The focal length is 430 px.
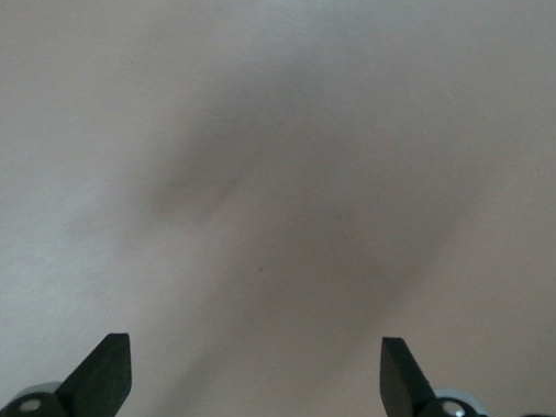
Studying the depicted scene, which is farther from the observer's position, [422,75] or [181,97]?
[422,75]

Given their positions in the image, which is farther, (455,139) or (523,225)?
(523,225)

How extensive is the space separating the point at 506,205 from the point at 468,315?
0.09 metres

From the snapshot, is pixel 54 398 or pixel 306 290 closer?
pixel 54 398

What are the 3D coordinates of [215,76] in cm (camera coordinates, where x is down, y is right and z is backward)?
(-8.6, -4.0, -27.5)

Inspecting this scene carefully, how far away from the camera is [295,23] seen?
0.28m

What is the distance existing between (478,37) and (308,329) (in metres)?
0.26

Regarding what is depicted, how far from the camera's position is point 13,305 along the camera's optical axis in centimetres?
25.8

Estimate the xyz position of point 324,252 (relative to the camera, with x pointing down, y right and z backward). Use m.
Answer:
(0.032, 0.033, -0.305)

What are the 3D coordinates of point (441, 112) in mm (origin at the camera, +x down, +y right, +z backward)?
(-73, 123, -318)

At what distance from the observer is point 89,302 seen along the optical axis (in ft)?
0.88

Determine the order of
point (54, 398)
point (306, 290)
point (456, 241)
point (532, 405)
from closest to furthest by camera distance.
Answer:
point (54, 398) → point (306, 290) → point (456, 241) → point (532, 405)

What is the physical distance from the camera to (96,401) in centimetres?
12.5

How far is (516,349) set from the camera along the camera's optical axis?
35.7 centimetres

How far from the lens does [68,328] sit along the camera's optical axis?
267 millimetres

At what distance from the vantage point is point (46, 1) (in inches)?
9.71

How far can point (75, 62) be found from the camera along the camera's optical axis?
0.25 meters

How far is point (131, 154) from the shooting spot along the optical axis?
0.27m

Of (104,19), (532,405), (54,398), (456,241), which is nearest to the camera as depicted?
(54,398)

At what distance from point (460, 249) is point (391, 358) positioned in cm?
22.8

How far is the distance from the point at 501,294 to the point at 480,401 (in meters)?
0.09

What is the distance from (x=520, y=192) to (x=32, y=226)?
35.7 centimetres
